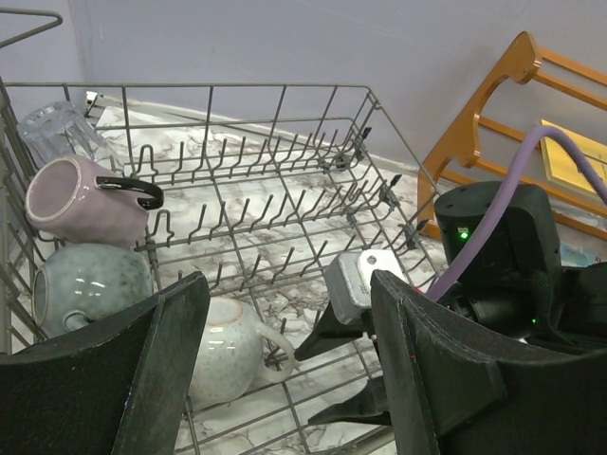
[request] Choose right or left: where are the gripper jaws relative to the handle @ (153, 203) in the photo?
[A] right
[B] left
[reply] A
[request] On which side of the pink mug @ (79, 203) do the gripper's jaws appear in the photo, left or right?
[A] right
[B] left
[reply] A
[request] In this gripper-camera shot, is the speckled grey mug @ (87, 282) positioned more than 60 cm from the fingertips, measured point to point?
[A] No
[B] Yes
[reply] A
